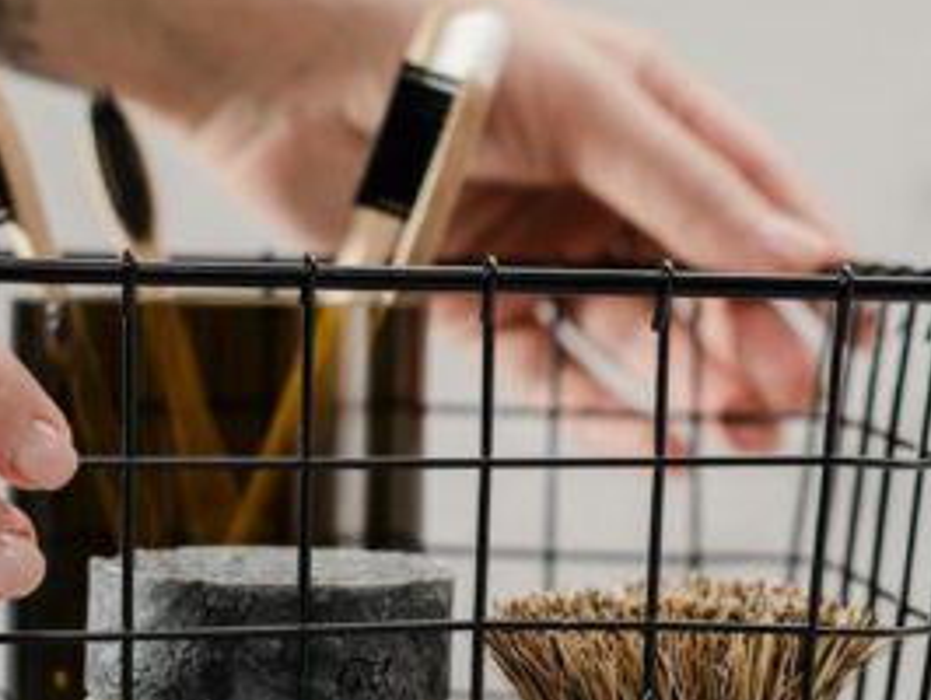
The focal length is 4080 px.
Estimate the distance that separates the surface at (677, 614) and the bamboo toothbrush @ (397, 201).

12.0 cm

Estimate the distance that separates the surface at (211, 5) and the surface at (372, 327).

18.9 cm

I want to know how far the surface at (677, 614) is from the camera.

74.5 cm

Depth estimate for the surface at (726, 211), please.

93.3 cm

How far off is the bamboo toothbrush @ (397, 201) from whoever took this picture?

81.5 cm

Range to the surface at (211, 5)?

99.4 cm

